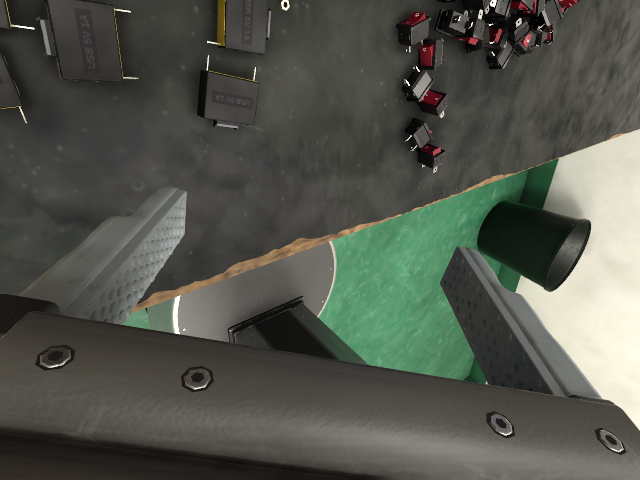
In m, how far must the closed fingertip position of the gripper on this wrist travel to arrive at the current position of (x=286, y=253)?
0.141

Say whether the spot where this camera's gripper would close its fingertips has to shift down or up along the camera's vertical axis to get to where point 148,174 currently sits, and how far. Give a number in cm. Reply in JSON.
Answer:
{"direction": "up", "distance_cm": 3.6}

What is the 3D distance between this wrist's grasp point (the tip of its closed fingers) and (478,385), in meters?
0.093

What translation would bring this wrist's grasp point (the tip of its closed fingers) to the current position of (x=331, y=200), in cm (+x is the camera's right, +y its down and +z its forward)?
(0.8, -3.1, 14.1)

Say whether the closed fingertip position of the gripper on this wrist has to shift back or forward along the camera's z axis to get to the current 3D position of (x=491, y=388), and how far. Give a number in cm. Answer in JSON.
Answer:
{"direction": "back", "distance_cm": 8.4}

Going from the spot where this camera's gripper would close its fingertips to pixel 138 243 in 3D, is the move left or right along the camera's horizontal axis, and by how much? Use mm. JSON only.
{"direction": "left", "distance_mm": 53}

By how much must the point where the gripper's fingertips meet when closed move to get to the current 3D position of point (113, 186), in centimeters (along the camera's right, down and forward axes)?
(-11.1, -2.8, 4.3)

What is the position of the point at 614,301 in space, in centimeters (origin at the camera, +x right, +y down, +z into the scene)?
(161.3, 33.7, 201.2)

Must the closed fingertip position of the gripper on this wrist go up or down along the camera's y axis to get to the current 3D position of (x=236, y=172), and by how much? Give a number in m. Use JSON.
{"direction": "up", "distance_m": 0.043}

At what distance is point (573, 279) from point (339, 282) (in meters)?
1.533

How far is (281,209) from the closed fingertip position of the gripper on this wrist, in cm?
12.0

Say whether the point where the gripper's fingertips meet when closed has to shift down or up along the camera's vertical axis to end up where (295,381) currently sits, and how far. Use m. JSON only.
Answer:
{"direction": "down", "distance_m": 0.023}

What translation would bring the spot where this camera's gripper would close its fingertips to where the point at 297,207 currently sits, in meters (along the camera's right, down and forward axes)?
(-0.018, -0.024, 0.123)

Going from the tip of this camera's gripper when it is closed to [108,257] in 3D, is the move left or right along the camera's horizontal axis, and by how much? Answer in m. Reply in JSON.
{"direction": "left", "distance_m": 0.056}

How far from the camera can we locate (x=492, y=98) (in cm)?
36.9

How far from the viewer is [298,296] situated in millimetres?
1047

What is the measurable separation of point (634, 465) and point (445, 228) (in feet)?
6.266

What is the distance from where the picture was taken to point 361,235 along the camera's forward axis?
4.929 ft

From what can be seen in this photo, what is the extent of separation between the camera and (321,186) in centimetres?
28.1

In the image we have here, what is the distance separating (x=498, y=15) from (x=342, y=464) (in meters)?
0.361
